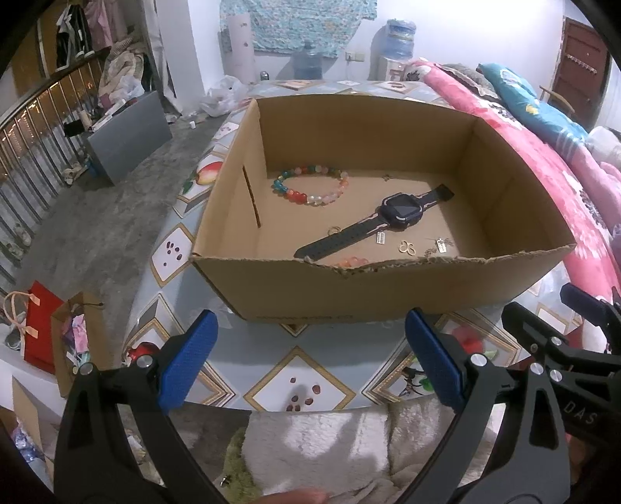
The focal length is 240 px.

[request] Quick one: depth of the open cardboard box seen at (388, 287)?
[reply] The open cardboard box seen at (388, 287) appears at a camera distance of 13.6 centimeters.
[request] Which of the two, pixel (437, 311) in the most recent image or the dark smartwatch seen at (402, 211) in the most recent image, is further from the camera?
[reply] Between pixel (437, 311) in the most recent image and the dark smartwatch seen at (402, 211) in the most recent image, the greater distance from the camera belongs to the dark smartwatch seen at (402, 211) in the most recent image.
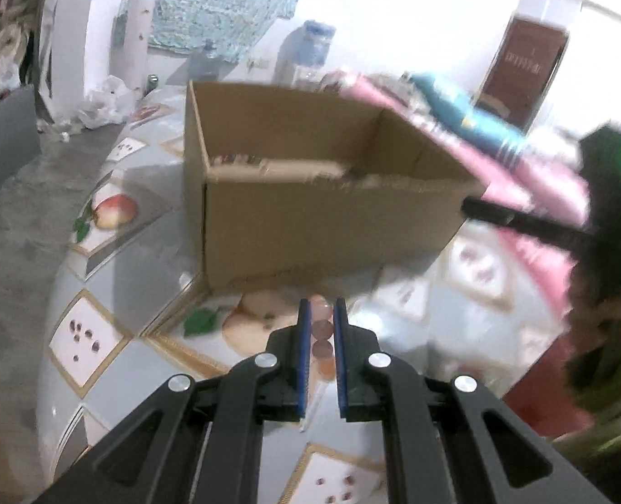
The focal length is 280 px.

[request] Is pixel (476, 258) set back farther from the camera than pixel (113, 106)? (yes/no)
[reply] No
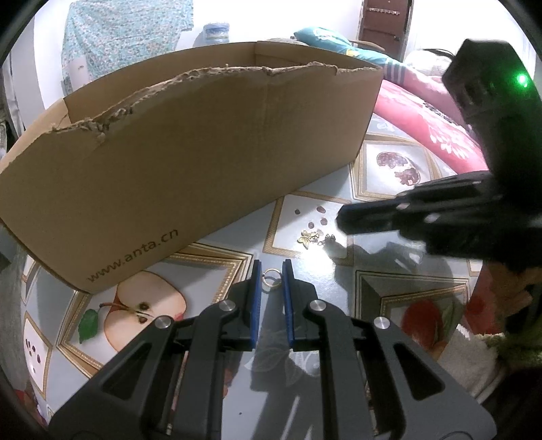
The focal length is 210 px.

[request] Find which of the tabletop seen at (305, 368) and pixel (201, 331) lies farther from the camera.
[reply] Of the tabletop seen at (305, 368) and pixel (201, 331), the more remote from the camera is the tabletop seen at (305, 368).
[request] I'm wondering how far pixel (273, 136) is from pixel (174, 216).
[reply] The direct distance between pixel (174, 216) and pixel (273, 136) works out to 7.7 centimeters.
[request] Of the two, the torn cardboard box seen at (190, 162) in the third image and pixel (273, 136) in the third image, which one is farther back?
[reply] Between the torn cardboard box seen at (190, 162) in the third image and pixel (273, 136) in the third image, the more distant from the lens is pixel (273, 136) in the third image.
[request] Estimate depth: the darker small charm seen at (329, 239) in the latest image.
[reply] The depth at the darker small charm seen at (329, 239) in the latest image is 15.5 centimeters.
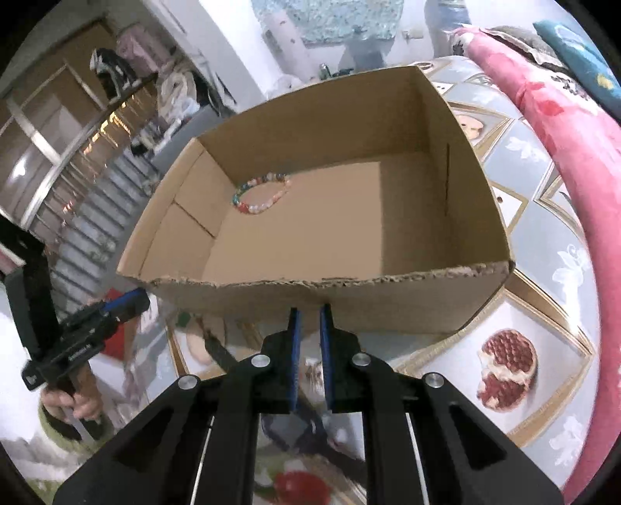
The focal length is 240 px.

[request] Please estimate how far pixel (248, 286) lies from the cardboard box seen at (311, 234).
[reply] The estimated distance from the cardboard box seen at (311, 234) to pixel (248, 286) is 14.1 centimeters.
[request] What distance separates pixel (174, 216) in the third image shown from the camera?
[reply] In camera coordinates, pixel (174, 216) in the third image shown has a depth of 11.6 centimeters.
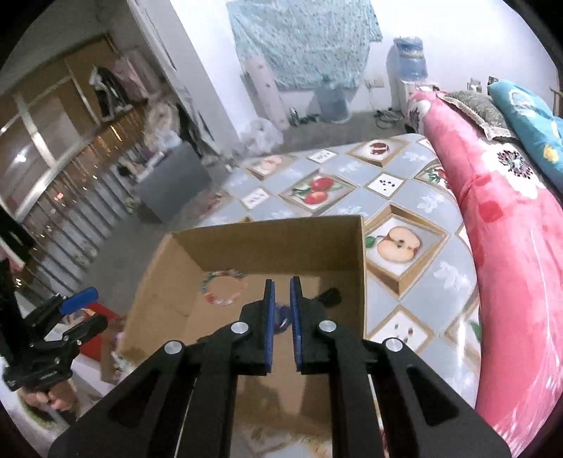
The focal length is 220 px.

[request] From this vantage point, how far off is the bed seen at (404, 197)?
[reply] In camera coordinates, the bed seen at (404, 197) has a depth of 34.7 centimeters.
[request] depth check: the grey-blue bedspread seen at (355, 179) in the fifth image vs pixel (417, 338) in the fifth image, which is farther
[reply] Comparing the grey-blue bedspread seen at (355, 179) in the fifth image with pixel (417, 338) in the fifth image, the object at greater depth is the grey-blue bedspread seen at (355, 179) in the fifth image.
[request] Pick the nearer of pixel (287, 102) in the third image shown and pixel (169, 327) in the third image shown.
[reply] In the comparison between pixel (287, 102) in the third image shown and pixel (169, 327) in the third image shown, the closer to the camera is pixel (169, 327) in the third image shown.
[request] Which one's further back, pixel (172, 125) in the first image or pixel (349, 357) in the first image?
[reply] Out of pixel (172, 125) in the first image and pixel (349, 357) in the first image, the one further from the camera is pixel (172, 125) in the first image.
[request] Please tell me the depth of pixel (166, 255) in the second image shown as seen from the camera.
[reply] Pixel (166, 255) in the second image shown has a depth from the camera of 23.1 centimeters.
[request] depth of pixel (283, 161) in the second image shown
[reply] From the lens, pixel (283, 161) in the second image shown is about 39.4 centimeters away.
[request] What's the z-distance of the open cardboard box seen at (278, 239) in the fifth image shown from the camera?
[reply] The distance between the camera and the open cardboard box seen at (278, 239) in the fifth image shown comes out to 29.1 centimeters.
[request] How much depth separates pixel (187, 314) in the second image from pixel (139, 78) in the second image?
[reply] Measured from the camera, pixel (139, 78) in the second image sits behind pixel (187, 314) in the second image by 125.4 centimeters.
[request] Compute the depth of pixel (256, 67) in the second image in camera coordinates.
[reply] In camera coordinates, pixel (256, 67) in the second image has a depth of 185.2 centimeters.
